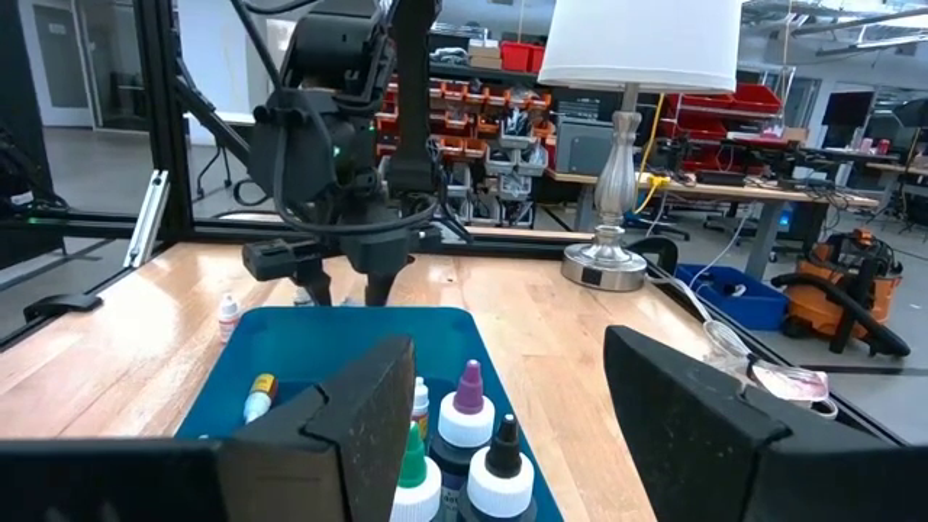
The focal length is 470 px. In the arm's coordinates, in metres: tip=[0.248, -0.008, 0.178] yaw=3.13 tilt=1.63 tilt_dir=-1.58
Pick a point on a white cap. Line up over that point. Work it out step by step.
White cap: at (500, 495)
Going straight down, the gripper lands: below the image
Offset right in the image ≈ 0.011 m
Offset up in the image ≈ 0.053 m
Image right, in the arm's axes = (cos(yaw), sin(yaw)) = (cos(3.13), sin(3.13)) = (-1.000, 0.012)
Image up, in the arm's axes = (-sin(yaw), cos(yaw)) = (-0.012, -1.000)
Move = offset right * image right + offset up * image up = 0.011 * (-1.000, 0.012) + 0.053 * (-0.012, -1.000) = (-0.012, -0.053) m
New position = tip + move = (0.248, -0.008) + (-0.012, -0.053) = (0.236, -0.061) m
Length of the move = sqrt((-0.012)^2 + (-0.053)^2) = 0.054 m
Lined up already (within 0.02 m)? 0.054 >= 0.02, so no
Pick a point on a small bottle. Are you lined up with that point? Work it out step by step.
Small bottle: at (258, 400)
Going straight down, the gripper lands: below the image
Offset right in the image ≈ -0.152 m
Offset up in the image ≈ 0.203 m
Image right, in the arm's axes = (cos(yaw), sin(yaw)) = (cos(3.13), sin(3.13)) = (-1.000, 0.012)
Image up, in the arm's axes = (-sin(yaw), cos(yaw)) = (-0.012, -1.000)
Move = offset right * image right + offset up * image up = -0.152 * (-1.000, 0.012) + 0.203 * (-0.012, -1.000) = (0.150, -0.205) m
New position = tip + move = (0.248, -0.008) + (0.150, -0.205) = (0.398, -0.213) m
Length of the move = sqrt(0.150^2 + (-0.205)^2) = 0.254 m
Lined up (within 0.02 m)? 0.254 >= 0.02, so no
